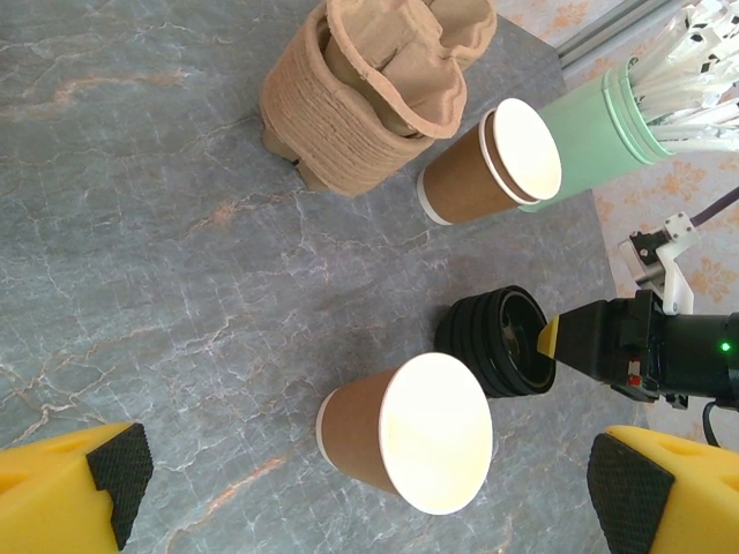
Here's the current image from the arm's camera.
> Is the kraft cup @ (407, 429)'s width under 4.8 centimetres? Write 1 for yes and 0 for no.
0
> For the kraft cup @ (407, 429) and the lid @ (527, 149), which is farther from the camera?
The lid
